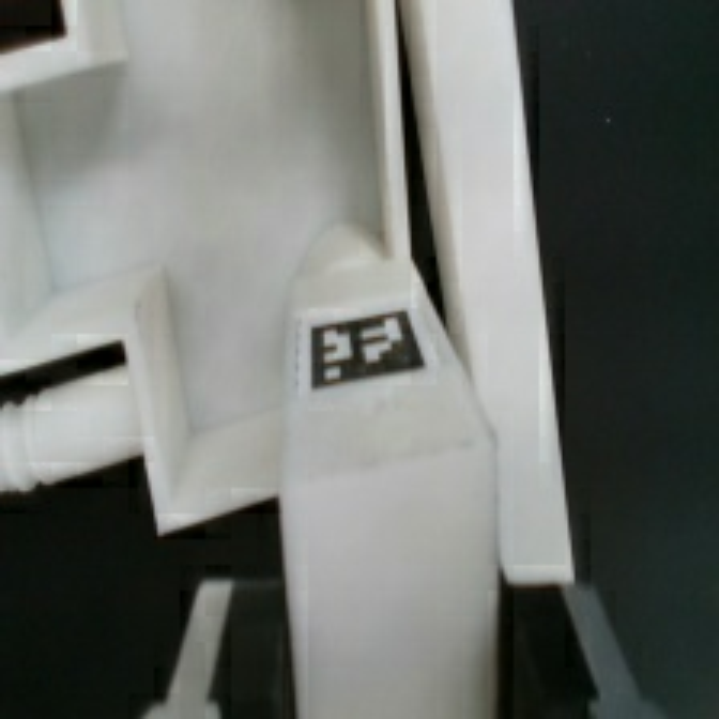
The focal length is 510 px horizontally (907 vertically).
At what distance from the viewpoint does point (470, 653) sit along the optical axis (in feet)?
0.244

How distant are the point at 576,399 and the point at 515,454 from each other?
4.4cm

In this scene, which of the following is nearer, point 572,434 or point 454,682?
point 454,682

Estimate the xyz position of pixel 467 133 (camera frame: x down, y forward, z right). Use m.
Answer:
(-0.029, 0.118, 0.024)

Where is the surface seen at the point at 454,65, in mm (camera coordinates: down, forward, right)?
(-37, 115, 20)

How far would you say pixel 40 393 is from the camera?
137mm

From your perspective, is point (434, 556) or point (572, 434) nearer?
point (434, 556)

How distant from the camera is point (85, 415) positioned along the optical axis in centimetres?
13.5

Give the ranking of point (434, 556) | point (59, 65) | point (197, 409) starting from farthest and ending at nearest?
1. point (197, 409)
2. point (59, 65)
3. point (434, 556)

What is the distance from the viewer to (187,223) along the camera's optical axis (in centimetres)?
14.3

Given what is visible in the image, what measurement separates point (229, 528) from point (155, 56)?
83 millimetres

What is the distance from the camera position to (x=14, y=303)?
0.408ft

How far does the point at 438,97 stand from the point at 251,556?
0.104m

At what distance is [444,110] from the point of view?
4.59 inches

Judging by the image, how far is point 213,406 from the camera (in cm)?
15.4

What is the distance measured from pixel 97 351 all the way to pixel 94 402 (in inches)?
0.69

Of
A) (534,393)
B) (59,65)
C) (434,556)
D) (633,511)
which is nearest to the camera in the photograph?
(434,556)

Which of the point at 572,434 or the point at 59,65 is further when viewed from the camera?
the point at 572,434

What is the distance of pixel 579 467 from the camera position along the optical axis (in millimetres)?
174

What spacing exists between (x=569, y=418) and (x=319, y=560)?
0.125 metres

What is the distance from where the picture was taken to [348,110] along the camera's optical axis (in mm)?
140

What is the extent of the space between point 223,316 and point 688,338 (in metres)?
0.150

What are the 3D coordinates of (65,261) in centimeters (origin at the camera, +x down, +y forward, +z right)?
(-1.4, 14.2, -8.3)
